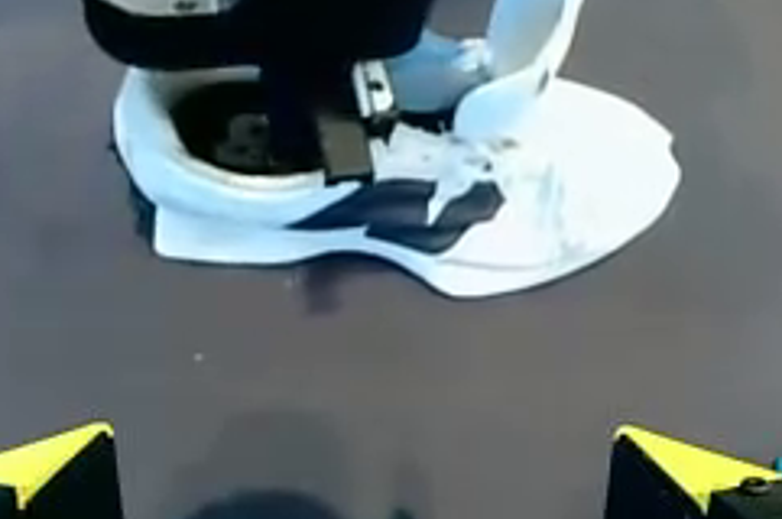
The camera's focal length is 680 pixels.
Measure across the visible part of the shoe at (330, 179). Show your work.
Real size ≈ 25.8 cm
Edges: (150, 232), (615, 97)
Size in the image = √((615 - 150)² + (232 - 97)²) = 484 px
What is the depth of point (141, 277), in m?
0.345
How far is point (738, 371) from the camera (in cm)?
35.8
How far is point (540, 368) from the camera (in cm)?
34.9
